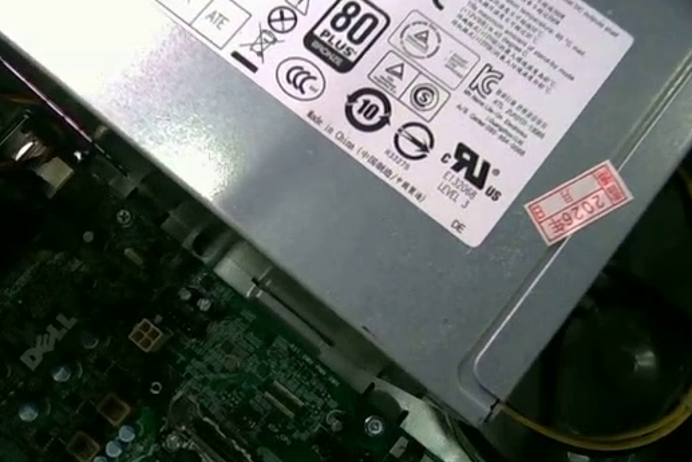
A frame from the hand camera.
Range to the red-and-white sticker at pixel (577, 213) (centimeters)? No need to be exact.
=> Depth: 8 cm.
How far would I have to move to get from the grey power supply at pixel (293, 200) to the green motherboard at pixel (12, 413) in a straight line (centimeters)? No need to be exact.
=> Around 19 cm, point to point.
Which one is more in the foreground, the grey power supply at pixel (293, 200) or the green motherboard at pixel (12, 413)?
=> The grey power supply is nearer.
